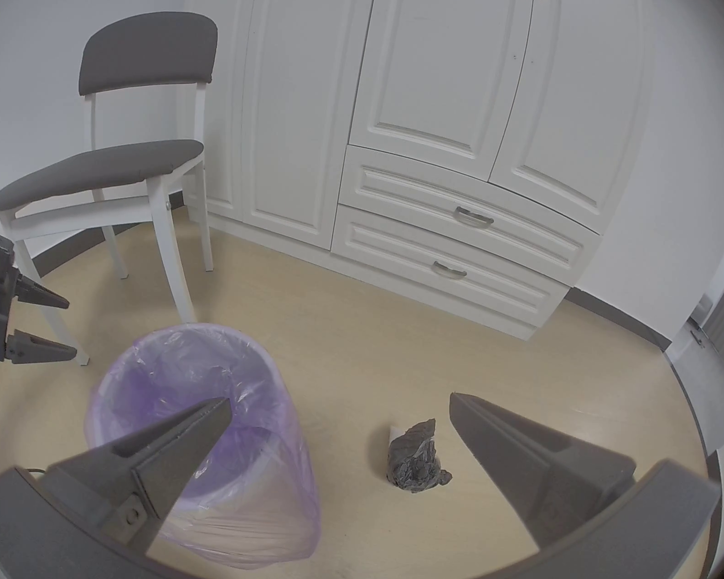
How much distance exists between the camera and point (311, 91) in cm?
54.1

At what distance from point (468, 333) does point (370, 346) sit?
358 mm

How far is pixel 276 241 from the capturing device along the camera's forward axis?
88.5 centimetres

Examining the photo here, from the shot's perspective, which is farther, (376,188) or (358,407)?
(376,188)

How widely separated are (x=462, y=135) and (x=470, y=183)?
12.7cm

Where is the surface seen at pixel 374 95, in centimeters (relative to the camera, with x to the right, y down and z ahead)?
(4.5, -51.0, 51.5)

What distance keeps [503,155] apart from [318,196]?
1.804 ft

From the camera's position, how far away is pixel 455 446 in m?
0.453

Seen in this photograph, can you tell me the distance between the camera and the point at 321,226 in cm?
78.4

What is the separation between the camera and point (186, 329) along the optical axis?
0.266 meters

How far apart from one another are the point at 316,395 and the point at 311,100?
0.785 meters

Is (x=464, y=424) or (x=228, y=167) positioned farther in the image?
(x=228, y=167)

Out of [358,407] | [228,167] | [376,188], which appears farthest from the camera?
[228,167]

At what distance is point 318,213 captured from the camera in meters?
0.758

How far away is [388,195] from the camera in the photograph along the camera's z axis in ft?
2.155

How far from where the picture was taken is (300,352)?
22.40 inches

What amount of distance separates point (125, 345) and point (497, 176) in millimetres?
1062

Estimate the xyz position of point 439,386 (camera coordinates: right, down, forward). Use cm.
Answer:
(20.3, 24.8, 57.7)

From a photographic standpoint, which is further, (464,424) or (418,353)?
(418,353)

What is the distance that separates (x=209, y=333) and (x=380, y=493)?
404 millimetres

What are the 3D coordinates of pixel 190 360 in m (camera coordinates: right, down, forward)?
(-0.231, 0.099, 0.265)

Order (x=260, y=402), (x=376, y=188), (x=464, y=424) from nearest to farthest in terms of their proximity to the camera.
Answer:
(x=464, y=424)
(x=260, y=402)
(x=376, y=188)

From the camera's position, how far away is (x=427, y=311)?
81.2cm
